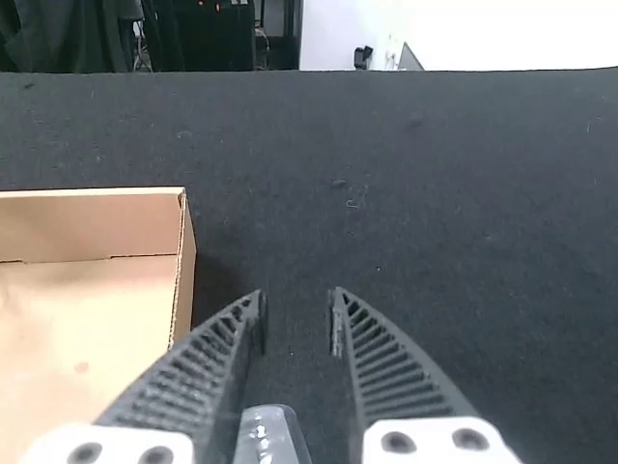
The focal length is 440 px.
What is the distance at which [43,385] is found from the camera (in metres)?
0.212

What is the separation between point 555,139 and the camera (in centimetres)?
33.7

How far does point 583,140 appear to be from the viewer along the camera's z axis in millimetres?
337

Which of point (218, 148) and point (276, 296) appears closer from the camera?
point (276, 296)

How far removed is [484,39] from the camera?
2.882 feet

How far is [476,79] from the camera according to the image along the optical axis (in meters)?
0.392

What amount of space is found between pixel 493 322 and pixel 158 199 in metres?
0.192

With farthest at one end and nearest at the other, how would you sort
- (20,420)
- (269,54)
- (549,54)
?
(269,54) > (549,54) > (20,420)

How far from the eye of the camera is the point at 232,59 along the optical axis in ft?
4.038

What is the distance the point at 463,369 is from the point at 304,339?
8.2 cm

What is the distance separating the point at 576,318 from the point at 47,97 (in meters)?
0.423

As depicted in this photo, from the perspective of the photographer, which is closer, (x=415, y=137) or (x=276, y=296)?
(x=276, y=296)

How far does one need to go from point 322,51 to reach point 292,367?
4.225 ft

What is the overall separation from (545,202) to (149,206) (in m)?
0.252

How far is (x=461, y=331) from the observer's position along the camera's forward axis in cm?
23.5

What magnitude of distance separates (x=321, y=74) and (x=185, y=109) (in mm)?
126

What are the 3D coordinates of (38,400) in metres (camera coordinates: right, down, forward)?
(-0.126, 0.082, 0.208)

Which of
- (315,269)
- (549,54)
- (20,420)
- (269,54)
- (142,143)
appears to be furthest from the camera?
(269,54)

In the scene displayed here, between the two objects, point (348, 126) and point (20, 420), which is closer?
point (20, 420)

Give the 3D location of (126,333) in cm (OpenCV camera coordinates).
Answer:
(-9.2, 5.6, 22.9)

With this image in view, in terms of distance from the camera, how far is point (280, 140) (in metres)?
0.334

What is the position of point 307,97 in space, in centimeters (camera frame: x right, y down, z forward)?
(0.4, -11.0, 37.2)

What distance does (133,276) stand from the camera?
10.09 inches
